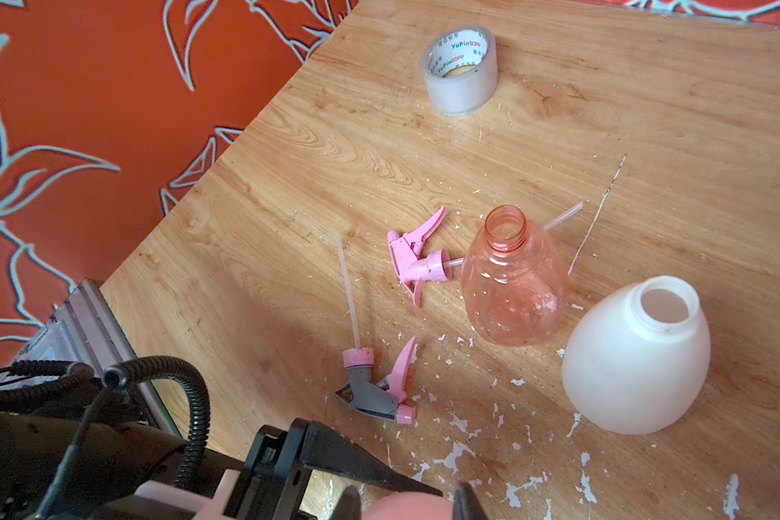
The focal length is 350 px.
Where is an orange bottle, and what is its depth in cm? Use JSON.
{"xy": [512, 268], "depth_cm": 24.0}
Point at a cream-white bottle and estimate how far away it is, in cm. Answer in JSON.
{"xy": [639, 343], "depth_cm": 17.7}
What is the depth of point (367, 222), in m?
0.44
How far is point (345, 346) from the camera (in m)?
0.38
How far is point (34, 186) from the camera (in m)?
0.49
